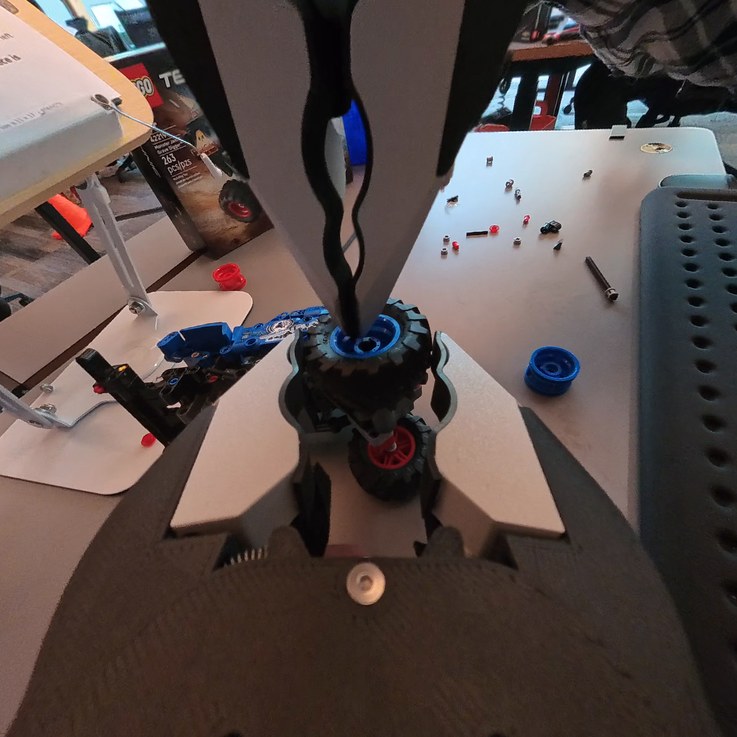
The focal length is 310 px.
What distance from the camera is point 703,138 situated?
0.415 meters

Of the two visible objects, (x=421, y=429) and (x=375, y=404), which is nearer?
(x=375, y=404)

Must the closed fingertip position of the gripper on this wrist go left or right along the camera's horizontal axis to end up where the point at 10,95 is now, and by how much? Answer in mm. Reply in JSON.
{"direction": "left", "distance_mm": 220}

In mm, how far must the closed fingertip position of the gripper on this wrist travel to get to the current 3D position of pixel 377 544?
121

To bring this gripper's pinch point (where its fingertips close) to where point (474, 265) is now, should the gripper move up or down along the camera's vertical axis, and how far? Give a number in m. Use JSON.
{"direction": "up", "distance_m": 0.092}

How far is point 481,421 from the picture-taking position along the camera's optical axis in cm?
8.5

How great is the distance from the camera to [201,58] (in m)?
0.078

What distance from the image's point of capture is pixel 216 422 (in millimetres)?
85

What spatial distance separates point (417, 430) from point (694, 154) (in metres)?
0.535

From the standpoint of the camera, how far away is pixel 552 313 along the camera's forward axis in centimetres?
26.9

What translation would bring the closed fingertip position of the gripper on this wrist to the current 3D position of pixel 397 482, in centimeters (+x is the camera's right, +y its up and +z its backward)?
(1.6, -7.9, -2.2)

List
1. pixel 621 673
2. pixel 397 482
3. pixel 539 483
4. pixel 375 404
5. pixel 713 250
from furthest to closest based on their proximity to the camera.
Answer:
pixel 713 250, pixel 397 482, pixel 375 404, pixel 539 483, pixel 621 673

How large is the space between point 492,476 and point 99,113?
31.5cm

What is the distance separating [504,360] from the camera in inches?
9.67

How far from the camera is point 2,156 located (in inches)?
6.41

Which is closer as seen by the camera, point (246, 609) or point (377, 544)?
point (246, 609)

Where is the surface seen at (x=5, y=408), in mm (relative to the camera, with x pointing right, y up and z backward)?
(-266, -30, -227)

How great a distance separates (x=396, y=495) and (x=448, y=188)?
431mm

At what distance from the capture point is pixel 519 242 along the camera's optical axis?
0.334 meters

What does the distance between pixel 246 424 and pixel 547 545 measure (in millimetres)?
74

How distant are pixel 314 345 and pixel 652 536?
0.192m

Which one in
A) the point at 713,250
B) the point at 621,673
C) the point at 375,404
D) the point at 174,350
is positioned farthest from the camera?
the point at 713,250

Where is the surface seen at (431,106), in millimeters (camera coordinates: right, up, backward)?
(16, 65, -76)

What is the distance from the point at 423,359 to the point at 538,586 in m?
0.083

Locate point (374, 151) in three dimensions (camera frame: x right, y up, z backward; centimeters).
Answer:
(0.2, 5.9, -8.4)

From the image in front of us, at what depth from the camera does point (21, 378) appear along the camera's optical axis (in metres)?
0.321
